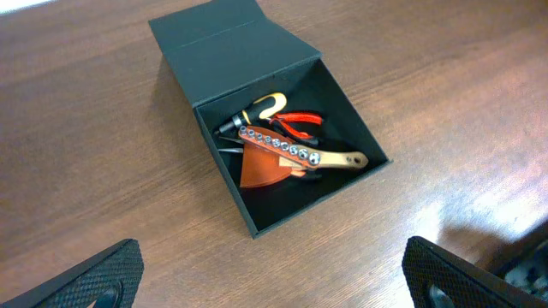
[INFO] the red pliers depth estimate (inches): 17
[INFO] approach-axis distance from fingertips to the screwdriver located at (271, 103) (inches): 13
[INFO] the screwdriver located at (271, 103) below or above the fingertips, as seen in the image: above
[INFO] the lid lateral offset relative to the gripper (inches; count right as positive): -3
